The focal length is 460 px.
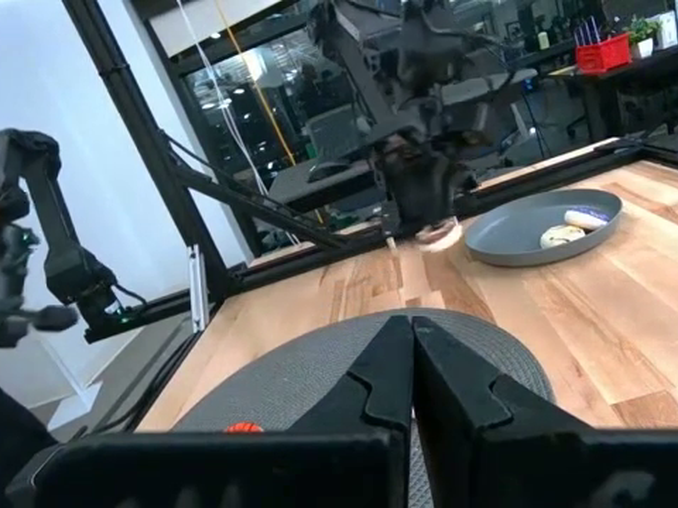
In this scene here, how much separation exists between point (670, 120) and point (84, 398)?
426.0 centimetres

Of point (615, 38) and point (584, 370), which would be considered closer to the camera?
point (584, 370)

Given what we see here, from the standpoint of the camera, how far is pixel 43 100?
2.858 m

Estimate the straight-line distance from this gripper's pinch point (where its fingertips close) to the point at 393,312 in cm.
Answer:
42.4

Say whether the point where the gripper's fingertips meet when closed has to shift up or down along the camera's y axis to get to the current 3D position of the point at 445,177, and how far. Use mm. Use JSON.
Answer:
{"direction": "up", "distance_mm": 105}

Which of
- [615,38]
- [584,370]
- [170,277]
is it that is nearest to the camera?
[584,370]

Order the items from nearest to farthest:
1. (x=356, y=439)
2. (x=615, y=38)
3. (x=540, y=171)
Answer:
(x=356, y=439)
(x=540, y=171)
(x=615, y=38)

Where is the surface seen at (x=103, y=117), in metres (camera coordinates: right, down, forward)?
(-1.548, -0.901, 3.135)

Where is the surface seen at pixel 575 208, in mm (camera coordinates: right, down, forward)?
(317, -61, 592)

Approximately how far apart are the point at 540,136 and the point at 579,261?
314.9cm

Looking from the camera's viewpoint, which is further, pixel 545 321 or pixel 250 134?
pixel 250 134

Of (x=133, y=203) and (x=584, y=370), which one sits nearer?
(x=584, y=370)

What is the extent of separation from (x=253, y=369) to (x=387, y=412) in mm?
489

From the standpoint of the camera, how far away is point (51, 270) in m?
0.793

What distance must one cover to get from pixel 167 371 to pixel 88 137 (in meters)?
2.946

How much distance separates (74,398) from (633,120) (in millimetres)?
4070

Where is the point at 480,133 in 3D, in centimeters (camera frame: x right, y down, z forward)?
(15.5, -13.1, 48.9)

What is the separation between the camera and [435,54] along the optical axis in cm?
47.3

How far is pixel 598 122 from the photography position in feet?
8.783

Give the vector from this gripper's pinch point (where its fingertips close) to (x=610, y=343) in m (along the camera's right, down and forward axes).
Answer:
(0.195, 0.051, 0.235)

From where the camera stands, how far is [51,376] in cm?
283.8

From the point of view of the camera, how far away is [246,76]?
3.729 m

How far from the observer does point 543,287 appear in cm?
45.7

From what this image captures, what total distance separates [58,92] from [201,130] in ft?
3.779

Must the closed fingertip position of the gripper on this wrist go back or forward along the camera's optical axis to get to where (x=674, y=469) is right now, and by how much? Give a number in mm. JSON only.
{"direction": "back", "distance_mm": 74}

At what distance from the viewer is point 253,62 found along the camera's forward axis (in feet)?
12.095

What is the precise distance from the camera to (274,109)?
377.1 centimetres
